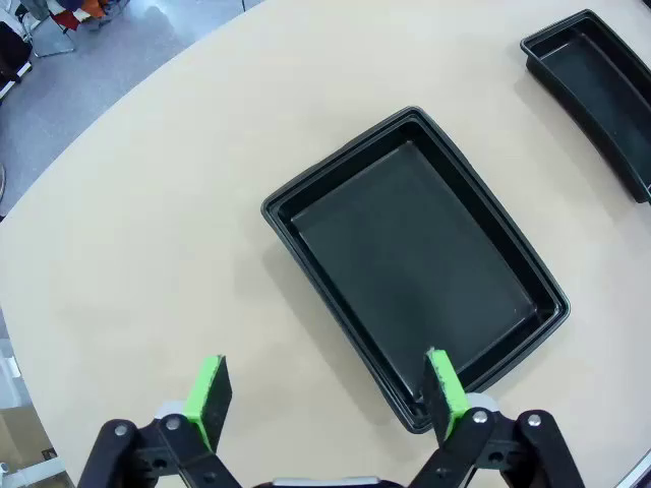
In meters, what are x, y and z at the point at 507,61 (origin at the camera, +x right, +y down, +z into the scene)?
(0.169, -0.174, 0.282)

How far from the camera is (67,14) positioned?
4.571 ft

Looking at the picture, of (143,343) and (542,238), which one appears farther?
(143,343)

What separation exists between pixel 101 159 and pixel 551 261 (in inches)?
16.51

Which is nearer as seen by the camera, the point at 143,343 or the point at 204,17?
the point at 143,343

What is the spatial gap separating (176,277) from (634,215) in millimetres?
401

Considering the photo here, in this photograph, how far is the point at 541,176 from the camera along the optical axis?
26.1 cm

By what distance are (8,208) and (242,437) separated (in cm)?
197.4

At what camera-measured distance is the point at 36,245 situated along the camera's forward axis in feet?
1.02

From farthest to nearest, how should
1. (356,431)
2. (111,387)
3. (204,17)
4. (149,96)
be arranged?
(204,17) > (149,96) > (111,387) > (356,431)

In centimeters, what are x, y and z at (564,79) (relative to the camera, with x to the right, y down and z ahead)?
(22.7, -16.1, 27.1)

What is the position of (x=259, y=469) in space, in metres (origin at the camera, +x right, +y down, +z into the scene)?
(-0.051, 0.171, 0.248)

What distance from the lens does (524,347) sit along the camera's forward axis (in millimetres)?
216

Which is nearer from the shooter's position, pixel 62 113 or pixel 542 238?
pixel 542 238

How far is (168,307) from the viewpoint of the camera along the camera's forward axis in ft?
0.92

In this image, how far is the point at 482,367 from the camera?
227mm

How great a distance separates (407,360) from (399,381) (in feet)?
0.06

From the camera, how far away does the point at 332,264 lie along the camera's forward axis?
26.8 cm

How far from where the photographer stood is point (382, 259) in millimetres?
265

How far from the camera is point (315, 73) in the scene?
0.985 ft

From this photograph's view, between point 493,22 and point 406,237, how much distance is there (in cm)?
24.4

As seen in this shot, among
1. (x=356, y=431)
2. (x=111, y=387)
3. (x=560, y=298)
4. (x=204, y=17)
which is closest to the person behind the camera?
(x=560, y=298)

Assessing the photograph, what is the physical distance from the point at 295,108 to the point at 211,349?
0.685 ft
